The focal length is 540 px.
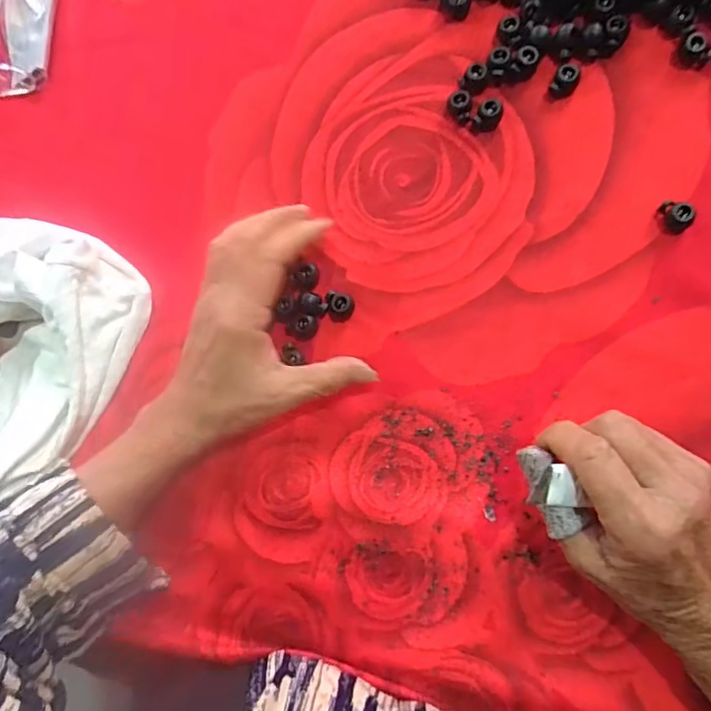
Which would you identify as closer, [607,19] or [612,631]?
[612,631]

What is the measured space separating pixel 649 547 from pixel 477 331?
5.89 inches

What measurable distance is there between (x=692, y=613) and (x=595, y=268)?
18.5 cm

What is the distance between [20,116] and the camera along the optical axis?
1.315 feet

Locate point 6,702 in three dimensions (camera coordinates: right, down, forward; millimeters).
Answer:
(-169, 169, 265)

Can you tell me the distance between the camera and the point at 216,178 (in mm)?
369

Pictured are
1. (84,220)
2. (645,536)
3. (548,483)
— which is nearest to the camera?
(645,536)

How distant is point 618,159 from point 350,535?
276 millimetres

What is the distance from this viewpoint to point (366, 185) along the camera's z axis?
1.136 ft

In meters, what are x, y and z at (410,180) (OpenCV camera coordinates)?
(0.035, -0.111, 0.341)

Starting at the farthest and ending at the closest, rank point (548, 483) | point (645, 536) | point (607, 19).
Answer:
point (607, 19) → point (548, 483) → point (645, 536)

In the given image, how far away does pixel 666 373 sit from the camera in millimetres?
293

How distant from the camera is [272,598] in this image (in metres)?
0.324

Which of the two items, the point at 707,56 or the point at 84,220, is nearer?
the point at 707,56

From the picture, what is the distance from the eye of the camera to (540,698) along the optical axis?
0.929ft

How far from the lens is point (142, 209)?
38.3 cm

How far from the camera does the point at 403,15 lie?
35.6 cm

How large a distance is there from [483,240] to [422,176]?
0.186ft

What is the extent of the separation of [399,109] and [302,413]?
0.673 ft

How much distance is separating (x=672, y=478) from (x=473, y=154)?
0.717 feet

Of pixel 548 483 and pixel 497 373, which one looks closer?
pixel 548 483

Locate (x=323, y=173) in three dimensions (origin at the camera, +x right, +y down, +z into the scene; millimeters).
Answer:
(-20, -119, 355)

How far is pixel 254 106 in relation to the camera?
367mm
